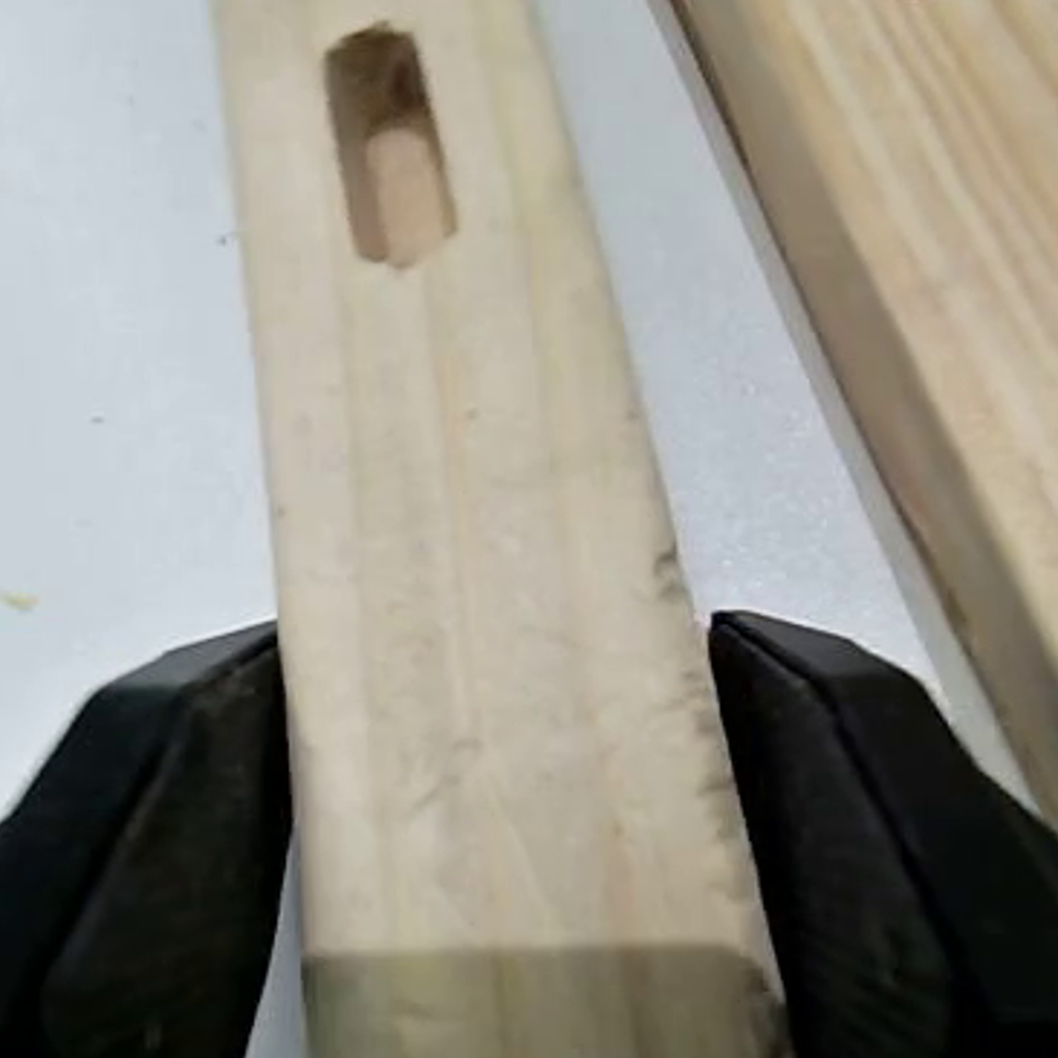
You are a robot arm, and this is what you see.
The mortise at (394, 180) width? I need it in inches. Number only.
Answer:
0.5
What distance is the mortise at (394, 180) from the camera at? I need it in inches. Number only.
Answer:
4.1
